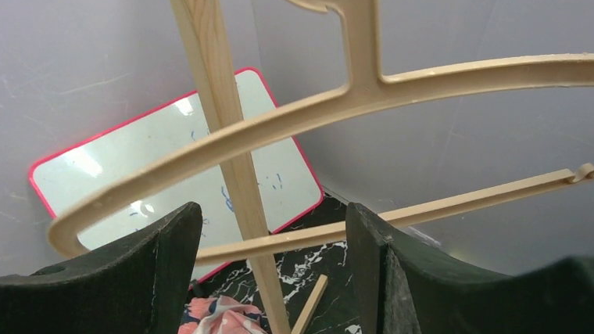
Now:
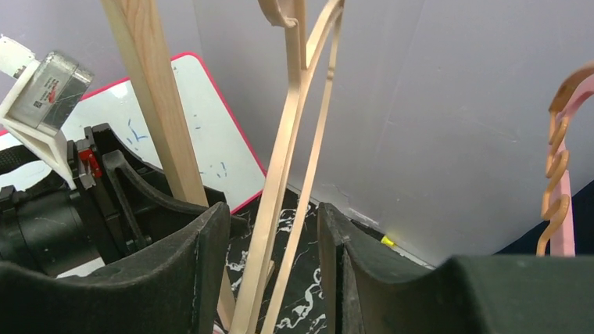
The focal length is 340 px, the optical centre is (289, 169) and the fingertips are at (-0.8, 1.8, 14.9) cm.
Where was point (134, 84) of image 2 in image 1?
[199, 90]
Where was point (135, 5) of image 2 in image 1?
[201, 7]
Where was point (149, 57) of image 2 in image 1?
[212, 58]
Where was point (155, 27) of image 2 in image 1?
[218, 29]
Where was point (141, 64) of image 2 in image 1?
[205, 64]
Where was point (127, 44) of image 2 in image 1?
[192, 46]
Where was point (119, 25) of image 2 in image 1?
[186, 26]
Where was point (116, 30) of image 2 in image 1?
[183, 33]
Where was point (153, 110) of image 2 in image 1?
[215, 111]
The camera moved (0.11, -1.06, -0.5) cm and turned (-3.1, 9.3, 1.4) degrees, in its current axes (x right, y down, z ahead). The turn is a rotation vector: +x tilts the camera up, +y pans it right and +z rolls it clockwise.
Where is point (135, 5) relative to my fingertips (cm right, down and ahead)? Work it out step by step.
In image 1: (201, 7)
Lens distortion: small
Corrected for the turn = (201, 7) rotated by (3.1, -9.3, -1.4) degrees = (131, -24)
Disparity in y = -24 - 5 = -29 px
Pixels from centre = -24 - 169 = -193 px
Depth = (focal length × move down - pixels from centre × move ahead) / disparity = (340 × (-1.06) - (-193) × (-0.5)) / (-29) = (-360.4 - 96.5) / (-29) = -456.9 / (-29) = 15.8 cm
Right of the camera = (x - centre x) × depth / focal length = (135 - 289) × 15.8 / 340 = -7.2 cm
Down from the camera = (y - centre y) × depth / focal length = (5 - 169) × 15.8 / 340 = -7.6 cm
From the fingertips = (right, down, depth) - fingertips = (-7.2, -7.6, 15.8) - (-0.8, 1.8, 14.9) = (-6.4, -9.4, 0.9) cm
Would closing now pinch that exact spot? no
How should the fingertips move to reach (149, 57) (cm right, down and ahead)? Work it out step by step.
In image 1: (212, 58)
Lens distortion: small
Corrected for the turn = (212, 58) rotated by (3.1, -9.3, -1.4) degrees = (146, 33)
Disparity in y = 33 - 57 = -24 px
Pixels from centre = 33 - 169 = -136 px
Depth = (focal length × move down - pixels from centre × move ahead) / disparity = (340 × (-1.06) - (-136) × (-0.5)) / (-24) = (-360.4 - 68) / (-24) = -428.4 / (-24) = 17.8 cm
Right of the camera = (x - centre x) × depth / focal length = (149 - 289) × 17.8 / 340 = -7.3 cm
Down from the camera = (y - centre y) × depth / focal length = (57 - 169) × 17.8 / 340 = -5.9 cm
From the fingertips = (right, down, depth) - fingertips = (-7.3, -5.9, 17.8) - (-0.8, 1.8, 14.9) = (-6.5, -7.7, 2.9) cm
Would closing now pinch that exact spot? no
